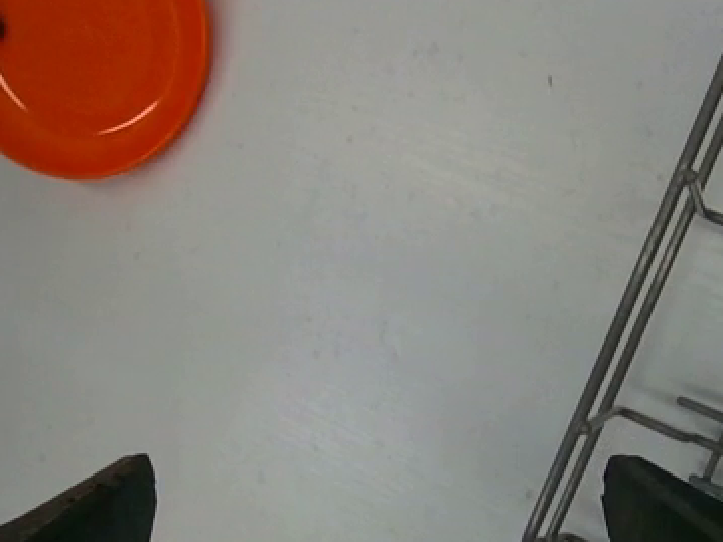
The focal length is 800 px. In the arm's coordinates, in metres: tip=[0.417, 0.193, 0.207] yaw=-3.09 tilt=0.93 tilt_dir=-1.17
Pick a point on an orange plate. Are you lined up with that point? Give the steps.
Orange plate: at (73, 29)
Spot straight below the gripper: (583, 413)
Offset right in the picture ≈ -0.271 m
Offset up in the picture ≈ 0.207 m
Picture right, in the arm's axes = (cos(yaw), sin(yaw)) = (cos(-3.09), sin(-3.09)) = (-0.999, -0.052)
Picture up, in the arm's axes = (-sin(yaw), cos(yaw)) = (0.052, -0.999)
Move = offset right · picture right + offset up · picture up = -0.271 · (-0.999, -0.052) + 0.207 · (0.052, -0.999) = (0.281, -0.193) m
Goal = tip + move = (0.417, 0.193) + (0.281, -0.193) = (0.698, 0.000) m
Distance to move = √(0.281² + (-0.193)²) = 0.341 m
Lined up (within 0.02 m)? 0.341 ≥ 0.02, so no
